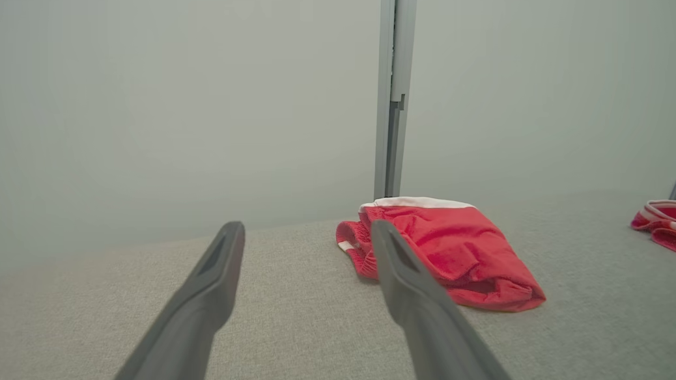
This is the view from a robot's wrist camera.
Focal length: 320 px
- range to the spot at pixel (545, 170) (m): 0.85
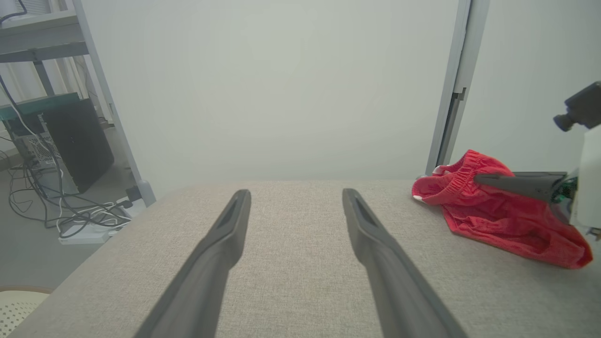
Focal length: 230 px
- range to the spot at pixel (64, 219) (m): 0.99
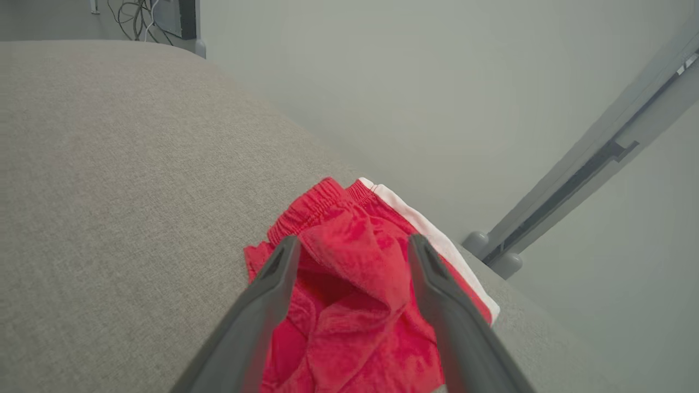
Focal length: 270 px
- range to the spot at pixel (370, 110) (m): 0.57
